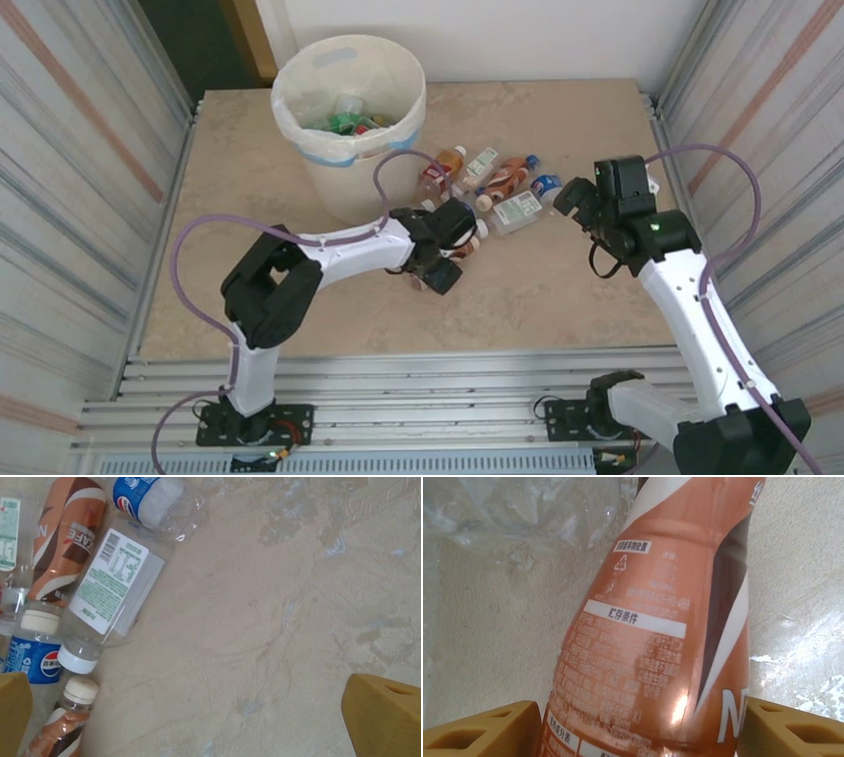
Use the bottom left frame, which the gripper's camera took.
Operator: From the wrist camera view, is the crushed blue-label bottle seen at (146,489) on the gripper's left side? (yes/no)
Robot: Yes.
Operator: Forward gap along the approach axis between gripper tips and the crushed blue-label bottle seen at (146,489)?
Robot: 230 millimetres.
